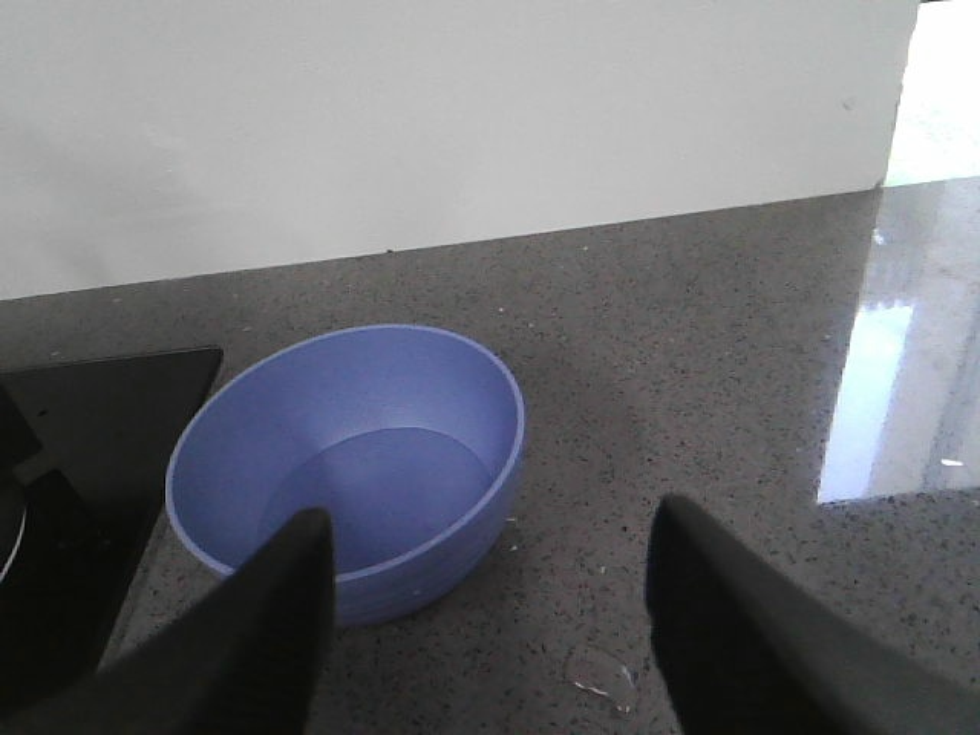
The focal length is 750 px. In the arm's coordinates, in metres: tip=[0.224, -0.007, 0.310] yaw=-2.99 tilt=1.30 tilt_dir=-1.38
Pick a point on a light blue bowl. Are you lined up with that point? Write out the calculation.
Light blue bowl: at (386, 424)
Where the gripper would land if it went straight down: below the picture
Offset right in the picture ~ -0.081 m
Offset up in the picture ~ 0.222 m
Picture right, in the arm's axes = (cos(yaw), sin(yaw)) = (cos(-2.99), sin(-2.99)) = (-0.989, -0.151)
Picture up, in the arm's axes = (-sin(yaw), cos(yaw)) = (0.151, -0.989)
Move = offset right * picture right + offset up * picture up = -0.081 * (-0.989, -0.151) + 0.222 * (0.151, -0.989) = (0.114, -0.207) m
New position = tip + move = (0.224, -0.007) + (0.114, -0.207) = (0.338, -0.214) m
Length of the move = sqrt(0.114**2 + (-0.207)**2) = 0.236 m
Lined up (within 0.02 m)? 0.236 >= 0.02, so no
